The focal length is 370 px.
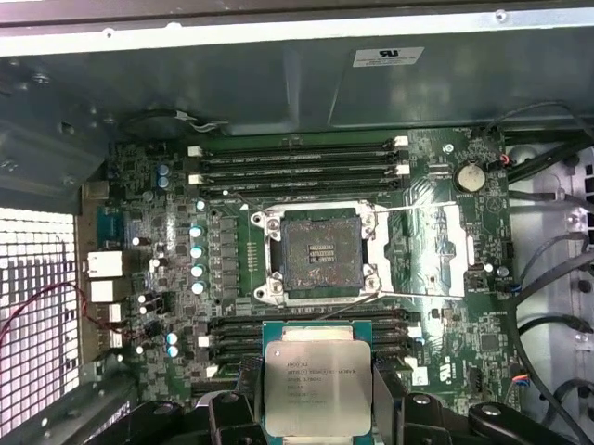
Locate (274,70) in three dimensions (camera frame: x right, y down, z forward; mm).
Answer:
(-10, -75, 176)

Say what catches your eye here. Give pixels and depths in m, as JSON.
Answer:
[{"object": "cpu", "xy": [317, 384], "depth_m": 0.146}]

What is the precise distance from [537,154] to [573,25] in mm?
190

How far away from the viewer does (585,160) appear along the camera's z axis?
280 mm

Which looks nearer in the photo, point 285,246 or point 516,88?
point 516,88

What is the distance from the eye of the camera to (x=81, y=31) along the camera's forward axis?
0.129 meters

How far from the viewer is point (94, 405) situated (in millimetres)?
230

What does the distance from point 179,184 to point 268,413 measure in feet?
0.605

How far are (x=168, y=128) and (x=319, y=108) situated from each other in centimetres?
10.5

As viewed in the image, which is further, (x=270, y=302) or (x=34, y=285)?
(x=270, y=302)

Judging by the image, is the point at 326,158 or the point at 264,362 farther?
the point at 326,158

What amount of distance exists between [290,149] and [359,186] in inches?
2.30

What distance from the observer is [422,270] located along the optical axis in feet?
0.899

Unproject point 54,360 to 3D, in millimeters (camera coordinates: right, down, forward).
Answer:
(-141, 78, 213)

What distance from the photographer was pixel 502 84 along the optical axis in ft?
0.673

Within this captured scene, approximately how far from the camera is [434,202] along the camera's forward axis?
0.275 meters

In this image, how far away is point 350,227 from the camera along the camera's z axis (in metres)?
0.272

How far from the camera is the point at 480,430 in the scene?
0.102m
